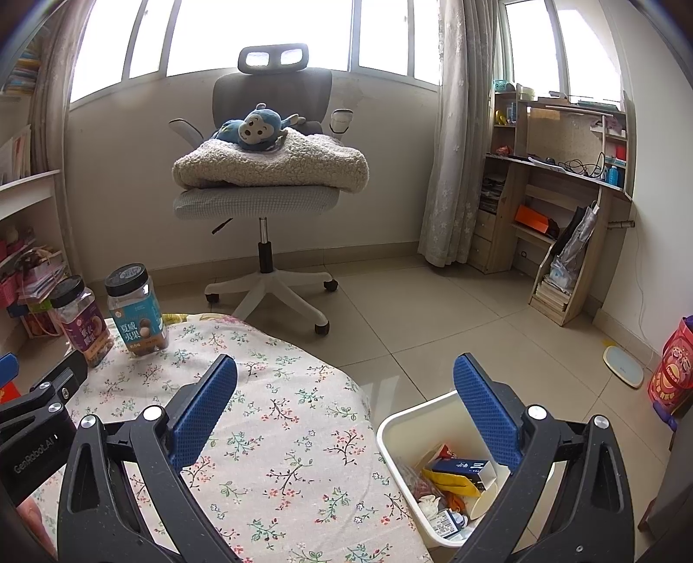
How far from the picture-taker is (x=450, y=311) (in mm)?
1094

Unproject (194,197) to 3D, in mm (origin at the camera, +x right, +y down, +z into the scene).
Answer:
(-400, -227, 597)

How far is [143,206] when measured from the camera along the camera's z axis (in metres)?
0.967

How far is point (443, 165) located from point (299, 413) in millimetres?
1282

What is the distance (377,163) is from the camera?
1332 millimetres

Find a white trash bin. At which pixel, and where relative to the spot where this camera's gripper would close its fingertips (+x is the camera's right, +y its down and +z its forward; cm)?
(401,425), offset (7.9, 17.1, 21.7)

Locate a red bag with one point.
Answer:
[673,367]

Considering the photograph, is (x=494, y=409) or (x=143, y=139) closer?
(x=494, y=409)

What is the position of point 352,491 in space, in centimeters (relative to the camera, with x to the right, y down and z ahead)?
(0.7, 24.1, 24.1)

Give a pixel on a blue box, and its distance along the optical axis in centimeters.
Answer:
(461, 467), 36.4 centimeters

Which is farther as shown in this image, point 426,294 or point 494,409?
point 426,294

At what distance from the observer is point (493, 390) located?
7.6 cm

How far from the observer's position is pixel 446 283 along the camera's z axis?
1327mm

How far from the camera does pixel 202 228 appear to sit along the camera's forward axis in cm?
114.6

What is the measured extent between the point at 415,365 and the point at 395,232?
94.1 centimetres

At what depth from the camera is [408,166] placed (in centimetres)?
139.8

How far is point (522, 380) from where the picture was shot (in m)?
0.719

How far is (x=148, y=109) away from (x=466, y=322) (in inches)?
68.06

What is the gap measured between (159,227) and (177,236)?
110 mm

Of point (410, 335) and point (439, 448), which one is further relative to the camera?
point (410, 335)
